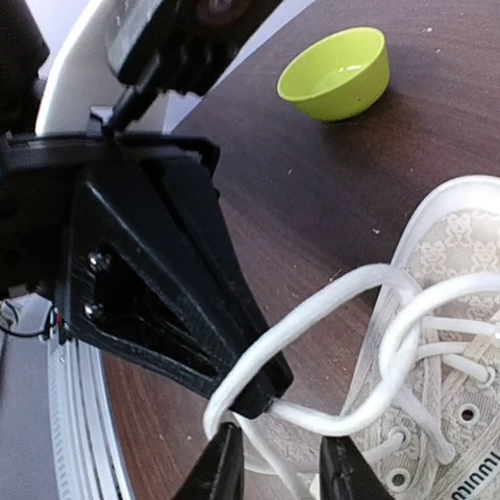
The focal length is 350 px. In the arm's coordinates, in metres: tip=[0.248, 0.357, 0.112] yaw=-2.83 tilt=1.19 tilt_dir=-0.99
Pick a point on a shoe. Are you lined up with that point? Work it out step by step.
Shoe: at (463, 374)
Spot straight below the gripper: (280, 437)
Gap right in the image ≈ 0.049 m
Gap up in the image ≈ 0.019 m
Image right, in the arm's axes = (cos(yaw), sin(yaw)) = (cos(-2.83), sin(-2.83)) = (-0.952, -0.307)
Image up, in the arm's axes = (-sin(yaw), cos(yaw)) = (0.307, -0.952)
Move = gap right · image right + gap up · image up = 0.049 · (-0.952, -0.307) + 0.019 · (0.307, -0.952) = (-0.041, -0.033) m
New position = tip + move = (0.248, 0.357) + (-0.041, -0.033) = (0.207, 0.324) m
Length of the move = √((-0.041)² + (-0.033)²) = 0.053 m
Lined up (within 0.02 m)? 0.053 ≥ 0.02, so no
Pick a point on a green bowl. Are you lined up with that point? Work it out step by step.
Green bowl: at (340, 57)
Spot straight below the gripper: (280, 437)
Gap right in the image ≈ 0.045 m
Gap up in the image ≈ 0.344 m
Image right, in the arm's axes = (cos(yaw), sin(yaw)) = (cos(-2.83), sin(-2.83)) = (-0.952, -0.307)
Image up, in the arm's axes = (-sin(yaw), cos(yaw)) = (0.307, -0.952)
Move = gap right · image right + gap up · image up = 0.045 · (-0.952, -0.307) + 0.344 · (0.307, -0.952) = (0.063, -0.341) m
New position = tip + move = (0.248, 0.357) + (0.063, -0.341) = (0.311, 0.016) m
Length of the move = √(0.063² + (-0.341)²) = 0.347 m
Lined up (within 0.02 m)? 0.347 ≥ 0.02, so no
